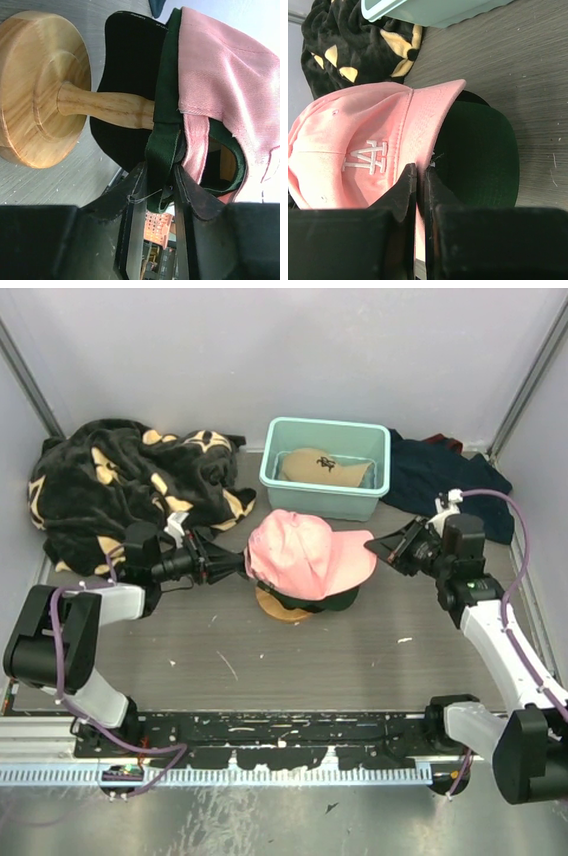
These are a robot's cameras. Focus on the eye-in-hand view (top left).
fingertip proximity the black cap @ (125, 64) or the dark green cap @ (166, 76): The dark green cap
